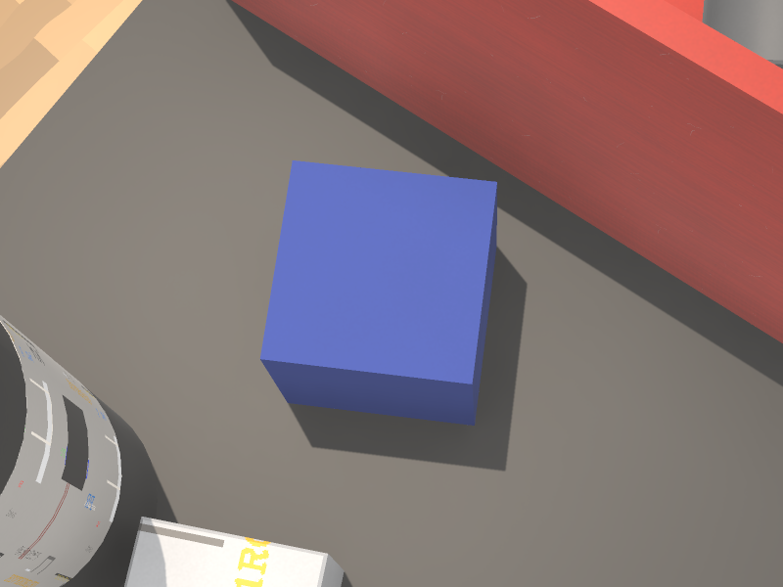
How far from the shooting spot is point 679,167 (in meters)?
0.336

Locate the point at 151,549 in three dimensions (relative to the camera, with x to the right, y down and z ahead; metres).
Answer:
(-0.055, 0.059, 0.349)

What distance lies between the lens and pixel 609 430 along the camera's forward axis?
39.1 centimetres

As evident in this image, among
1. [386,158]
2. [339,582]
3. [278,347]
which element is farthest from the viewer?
[386,158]

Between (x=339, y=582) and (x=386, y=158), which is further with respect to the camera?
(x=386, y=158)

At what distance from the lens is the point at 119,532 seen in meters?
0.362

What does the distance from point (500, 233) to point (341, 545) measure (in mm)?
93

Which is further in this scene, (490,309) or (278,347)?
(490,309)

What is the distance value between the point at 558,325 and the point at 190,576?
4.65 inches

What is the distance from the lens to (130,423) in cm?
39.9

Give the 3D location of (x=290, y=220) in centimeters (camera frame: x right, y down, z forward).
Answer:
(-2.4, -1.7, 36.0)

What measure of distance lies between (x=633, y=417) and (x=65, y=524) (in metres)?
0.150

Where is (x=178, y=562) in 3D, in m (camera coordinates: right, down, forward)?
(-0.049, 0.061, 0.348)

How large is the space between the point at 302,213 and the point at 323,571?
8.4 centimetres

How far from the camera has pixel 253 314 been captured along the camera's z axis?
405 millimetres

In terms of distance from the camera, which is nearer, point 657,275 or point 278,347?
point 278,347

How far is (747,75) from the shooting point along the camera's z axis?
11.29 inches

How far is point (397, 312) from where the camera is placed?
352 mm

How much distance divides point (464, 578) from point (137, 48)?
0.569 feet

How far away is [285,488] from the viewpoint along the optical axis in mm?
392

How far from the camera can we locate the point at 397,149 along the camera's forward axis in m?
0.416

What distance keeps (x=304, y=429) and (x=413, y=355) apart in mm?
59

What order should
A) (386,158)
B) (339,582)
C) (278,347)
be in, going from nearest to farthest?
(278,347) < (339,582) < (386,158)
